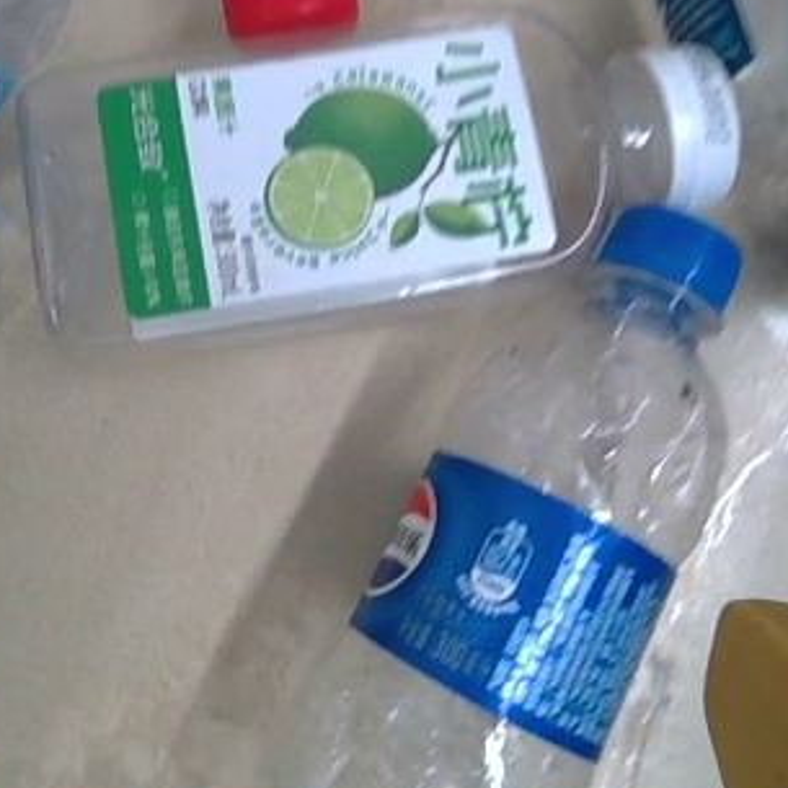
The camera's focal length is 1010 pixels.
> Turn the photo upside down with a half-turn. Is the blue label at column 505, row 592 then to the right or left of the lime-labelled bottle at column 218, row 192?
left
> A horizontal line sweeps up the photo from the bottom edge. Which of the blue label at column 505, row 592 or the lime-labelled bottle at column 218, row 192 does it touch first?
the blue label
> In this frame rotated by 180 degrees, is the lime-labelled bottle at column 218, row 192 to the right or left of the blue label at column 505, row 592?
right
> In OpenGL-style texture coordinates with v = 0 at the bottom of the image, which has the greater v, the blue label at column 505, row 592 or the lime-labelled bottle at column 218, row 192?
the lime-labelled bottle
